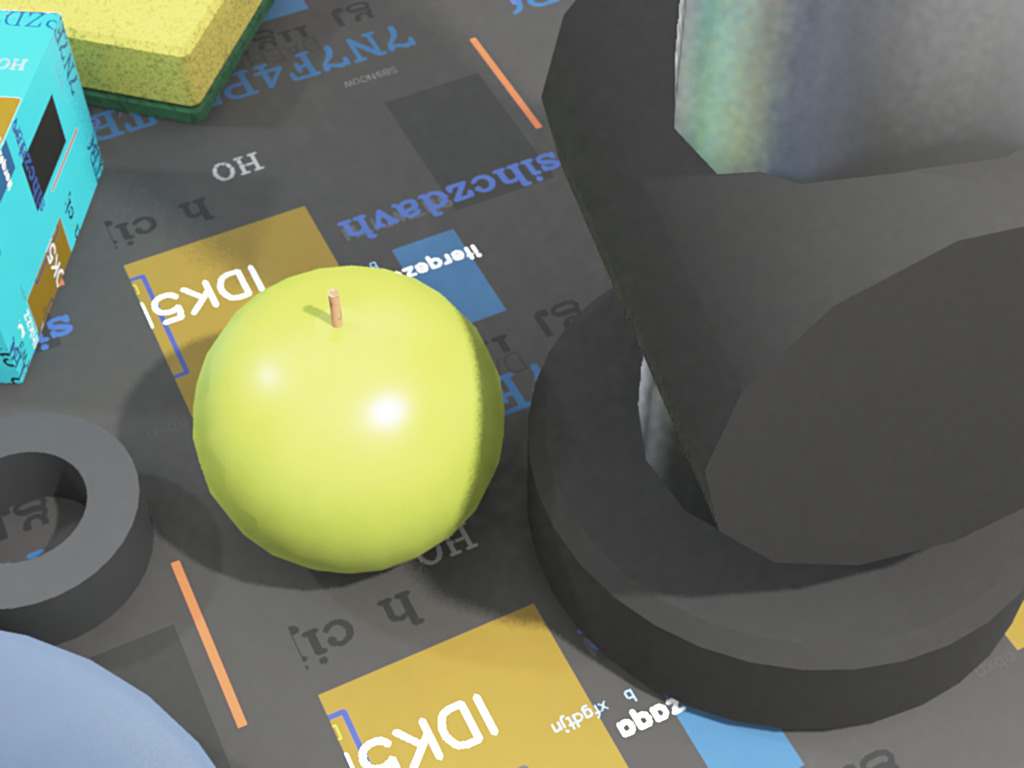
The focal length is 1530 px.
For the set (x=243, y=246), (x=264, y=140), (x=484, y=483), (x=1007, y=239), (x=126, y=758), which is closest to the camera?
(x=1007, y=239)

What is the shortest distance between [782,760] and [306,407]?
0.13 m

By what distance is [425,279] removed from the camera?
0.43 meters

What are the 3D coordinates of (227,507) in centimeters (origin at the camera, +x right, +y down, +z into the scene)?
(-6.4, 2.8, 34.3)

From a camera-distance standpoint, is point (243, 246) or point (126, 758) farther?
point (243, 246)

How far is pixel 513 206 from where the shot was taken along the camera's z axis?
45.2 cm

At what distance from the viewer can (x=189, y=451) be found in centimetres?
39.5

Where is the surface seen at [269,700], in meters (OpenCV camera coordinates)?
(-0.056, 0.073, 0.350)

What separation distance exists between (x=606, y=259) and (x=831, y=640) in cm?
9.3

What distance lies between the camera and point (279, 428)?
1.068ft

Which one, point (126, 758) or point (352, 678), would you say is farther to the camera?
point (352, 678)

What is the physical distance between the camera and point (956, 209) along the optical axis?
239mm

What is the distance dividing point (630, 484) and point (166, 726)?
0.373 feet

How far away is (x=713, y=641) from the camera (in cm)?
32.3

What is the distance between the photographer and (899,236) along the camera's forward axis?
240 millimetres

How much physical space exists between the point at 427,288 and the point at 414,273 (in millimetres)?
81

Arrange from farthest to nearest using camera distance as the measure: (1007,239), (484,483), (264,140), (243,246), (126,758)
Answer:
(264,140)
(243,246)
(484,483)
(126,758)
(1007,239)

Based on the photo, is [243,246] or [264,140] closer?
[243,246]

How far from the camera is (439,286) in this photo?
0.43 metres

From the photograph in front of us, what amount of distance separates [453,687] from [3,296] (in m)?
0.15

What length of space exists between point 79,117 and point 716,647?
242mm

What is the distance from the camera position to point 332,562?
343 millimetres

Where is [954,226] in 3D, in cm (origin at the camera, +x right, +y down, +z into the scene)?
(6.9, -2.4, 23.7)
